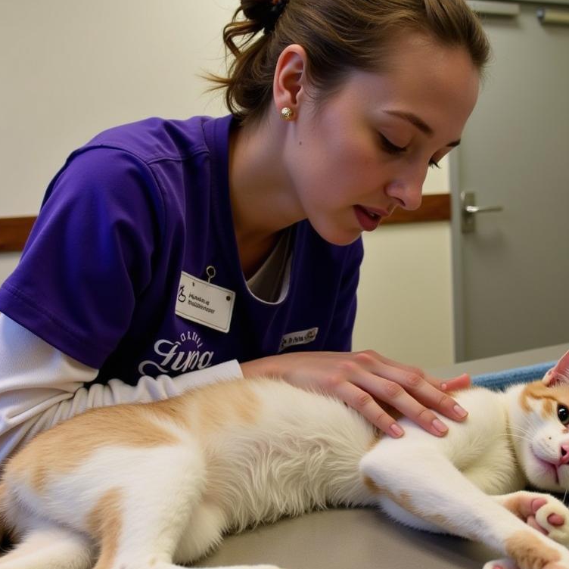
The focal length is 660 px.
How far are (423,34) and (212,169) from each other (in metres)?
0.40

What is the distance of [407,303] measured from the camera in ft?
12.0

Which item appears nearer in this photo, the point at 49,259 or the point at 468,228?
the point at 49,259

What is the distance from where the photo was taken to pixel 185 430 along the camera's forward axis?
35.7 inches

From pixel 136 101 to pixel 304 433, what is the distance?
2375mm

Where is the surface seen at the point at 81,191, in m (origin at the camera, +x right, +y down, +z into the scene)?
(-0.28, -0.13, 0.93)

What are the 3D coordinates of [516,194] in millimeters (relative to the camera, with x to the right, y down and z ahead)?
(1380, -533, 3927)

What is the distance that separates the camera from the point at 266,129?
1.16m

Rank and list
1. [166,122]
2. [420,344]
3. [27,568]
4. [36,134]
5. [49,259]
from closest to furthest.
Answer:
[27,568] → [49,259] → [166,122] → [36,134] → [420,344]

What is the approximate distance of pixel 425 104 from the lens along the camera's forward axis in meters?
0.92

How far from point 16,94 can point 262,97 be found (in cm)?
199

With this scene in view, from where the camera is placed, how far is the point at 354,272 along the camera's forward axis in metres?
1.40

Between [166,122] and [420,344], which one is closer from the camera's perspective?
[166,122]

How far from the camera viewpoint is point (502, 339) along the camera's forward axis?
13.0 ft

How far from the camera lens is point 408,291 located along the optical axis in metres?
3.66

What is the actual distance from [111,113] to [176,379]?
2.20m

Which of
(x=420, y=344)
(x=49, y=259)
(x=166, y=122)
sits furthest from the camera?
(x=420, y=344)

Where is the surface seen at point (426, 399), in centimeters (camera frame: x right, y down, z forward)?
(21, 17, 96)

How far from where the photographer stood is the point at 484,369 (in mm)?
1448

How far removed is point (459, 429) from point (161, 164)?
593mm

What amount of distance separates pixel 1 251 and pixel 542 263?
3.02 metres

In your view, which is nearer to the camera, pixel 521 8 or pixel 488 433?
pixel 488 433

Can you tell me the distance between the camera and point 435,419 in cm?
92
